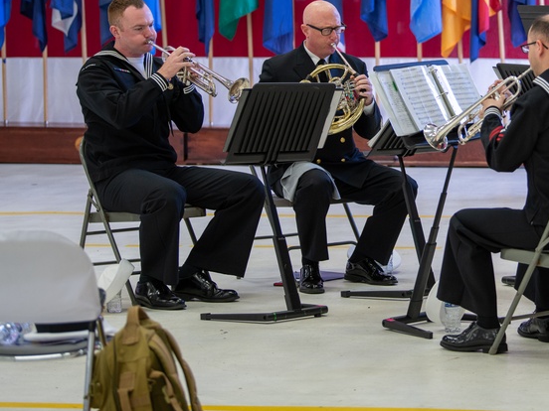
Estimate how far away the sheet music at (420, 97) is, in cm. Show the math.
Endpoints: (408, 66), (435, 124)
Physical size ≈ 29.1 cm
Apparent size = √((435 − 408)² + (124 − 66)²) = 64 px
Focal length ≈ 2410 px
Depth = focal length × physical size / apparent size = 2410 × 29.1 / 64 = 1095.8 cm
